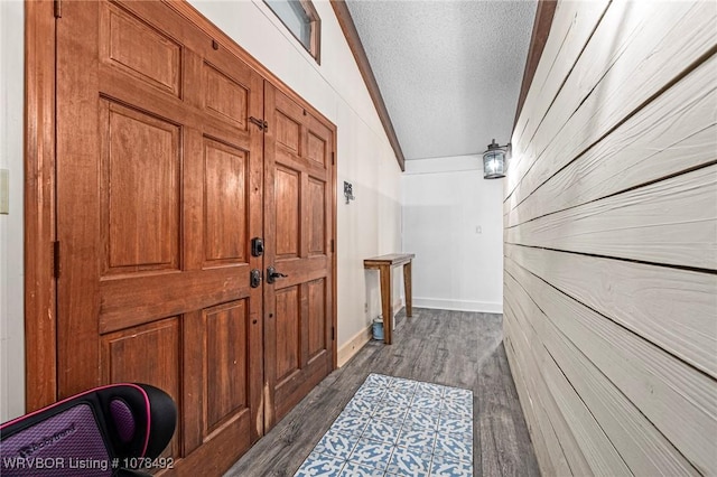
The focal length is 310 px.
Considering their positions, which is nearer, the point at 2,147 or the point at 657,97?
the point at 657,97

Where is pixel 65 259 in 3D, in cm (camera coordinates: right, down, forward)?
(-87, 6, 93)

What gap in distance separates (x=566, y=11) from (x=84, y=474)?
2.16m

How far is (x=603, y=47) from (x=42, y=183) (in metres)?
1.60

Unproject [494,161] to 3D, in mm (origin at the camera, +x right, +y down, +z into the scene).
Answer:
(1639, -924, 3783)

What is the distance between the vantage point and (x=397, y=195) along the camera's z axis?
191 inches

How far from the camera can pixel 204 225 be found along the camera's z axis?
1.42 meters

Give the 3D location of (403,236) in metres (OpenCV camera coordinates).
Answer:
(0.74, -0.03, 5.15)

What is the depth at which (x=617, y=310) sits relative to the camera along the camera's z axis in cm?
76

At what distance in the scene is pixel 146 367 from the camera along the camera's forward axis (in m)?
1.19

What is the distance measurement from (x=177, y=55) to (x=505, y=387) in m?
2.83

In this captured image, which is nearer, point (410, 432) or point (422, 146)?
point (410, 432)

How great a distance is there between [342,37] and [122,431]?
10.3 ft

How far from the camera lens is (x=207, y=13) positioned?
143cm

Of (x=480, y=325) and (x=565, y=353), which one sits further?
(x=480, y=325)

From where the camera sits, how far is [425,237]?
504 centimetres

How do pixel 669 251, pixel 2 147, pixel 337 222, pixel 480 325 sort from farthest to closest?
pixel 480 325, pixel 337 222, pixel 2 147, pixel 669 251

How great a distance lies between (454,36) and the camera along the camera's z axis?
2.87 meters

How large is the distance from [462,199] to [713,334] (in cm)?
458

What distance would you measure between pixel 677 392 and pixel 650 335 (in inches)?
4.5

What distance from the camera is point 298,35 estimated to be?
7.42 feet

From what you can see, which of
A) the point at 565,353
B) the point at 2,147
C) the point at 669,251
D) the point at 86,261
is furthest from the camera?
the point at 565,353

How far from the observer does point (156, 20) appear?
121 cm
